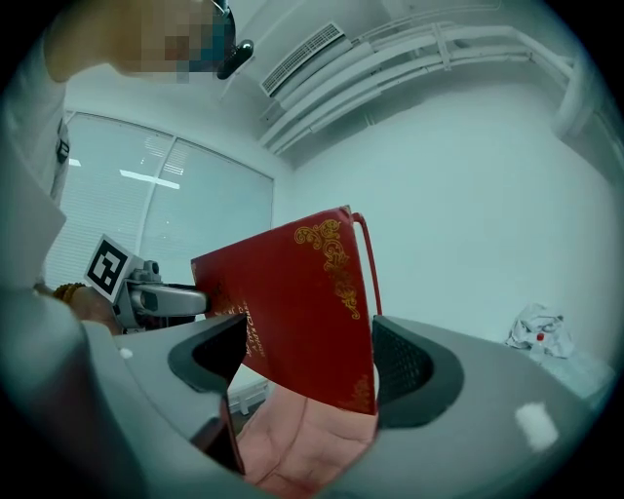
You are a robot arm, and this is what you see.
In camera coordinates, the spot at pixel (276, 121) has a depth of 1.46 m.
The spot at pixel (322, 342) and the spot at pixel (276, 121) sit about 2.14 m from each other.
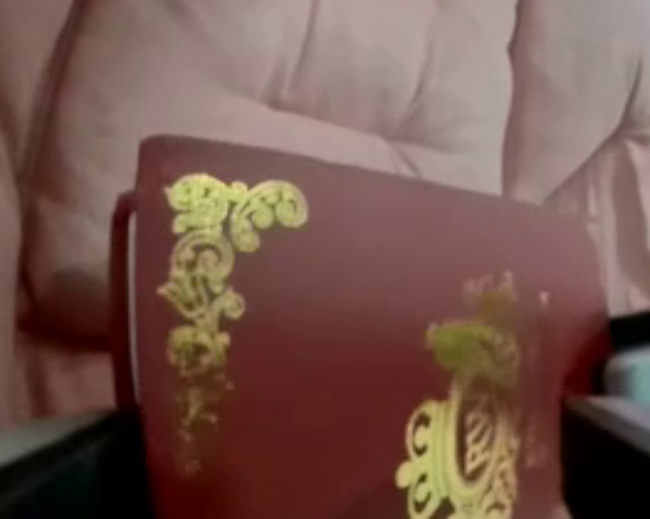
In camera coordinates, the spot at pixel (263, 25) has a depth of 0.18 m.
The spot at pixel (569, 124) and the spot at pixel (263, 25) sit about 0.28 m from each other.
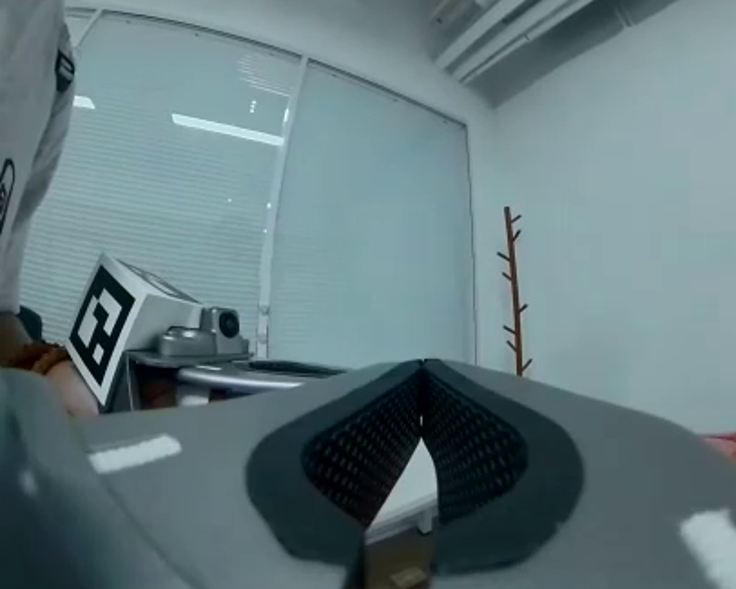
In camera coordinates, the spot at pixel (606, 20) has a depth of 0.63 m.
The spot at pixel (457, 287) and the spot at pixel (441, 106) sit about 1.06 m from each other.
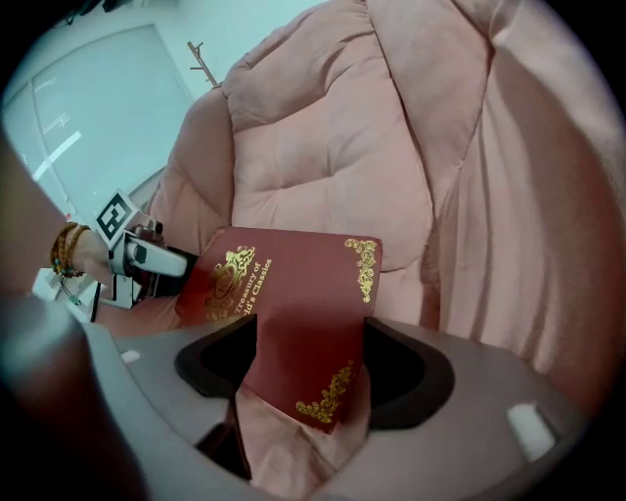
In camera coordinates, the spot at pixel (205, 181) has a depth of 0.27 m.
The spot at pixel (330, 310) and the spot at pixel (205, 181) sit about 0.35 m from each other.
